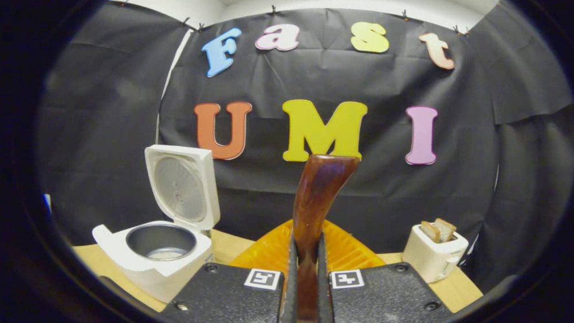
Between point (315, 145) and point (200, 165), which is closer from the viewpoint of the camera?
point (200, 165)

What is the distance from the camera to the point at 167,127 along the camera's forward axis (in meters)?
0.877

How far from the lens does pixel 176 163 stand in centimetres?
38.1

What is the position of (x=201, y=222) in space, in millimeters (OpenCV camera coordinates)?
(-216, 175, 401)

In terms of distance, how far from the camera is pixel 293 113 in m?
0.764

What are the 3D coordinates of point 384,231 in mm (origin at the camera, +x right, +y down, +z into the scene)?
(441, 383, 704)

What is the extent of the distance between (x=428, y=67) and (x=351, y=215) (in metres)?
0.904

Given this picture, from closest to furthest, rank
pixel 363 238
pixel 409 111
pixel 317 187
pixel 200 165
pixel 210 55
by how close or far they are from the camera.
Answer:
pixel 317 187
pixel 200 165
pixel 409 111
pixel 363 238
pixel 210 55

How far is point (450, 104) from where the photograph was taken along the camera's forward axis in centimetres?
55.6

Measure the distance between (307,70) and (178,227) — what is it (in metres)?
0.842

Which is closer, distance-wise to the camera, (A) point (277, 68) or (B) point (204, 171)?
(B) point (204, 171)

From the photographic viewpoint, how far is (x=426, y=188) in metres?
0.635

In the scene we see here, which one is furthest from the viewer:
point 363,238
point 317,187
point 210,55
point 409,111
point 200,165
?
point 210,55

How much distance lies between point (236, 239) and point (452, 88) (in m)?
1.281

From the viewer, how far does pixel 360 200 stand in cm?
73.0

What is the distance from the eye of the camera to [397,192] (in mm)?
681

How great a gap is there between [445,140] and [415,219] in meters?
0.443

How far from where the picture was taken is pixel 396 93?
63.6cm

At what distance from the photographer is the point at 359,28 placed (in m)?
0.637

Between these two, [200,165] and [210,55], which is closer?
[200,165]

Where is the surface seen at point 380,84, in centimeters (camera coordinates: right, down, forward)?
(39.9, -37.5, 65.2)

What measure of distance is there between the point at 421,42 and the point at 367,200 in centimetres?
98.2

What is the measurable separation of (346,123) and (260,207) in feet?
1.923
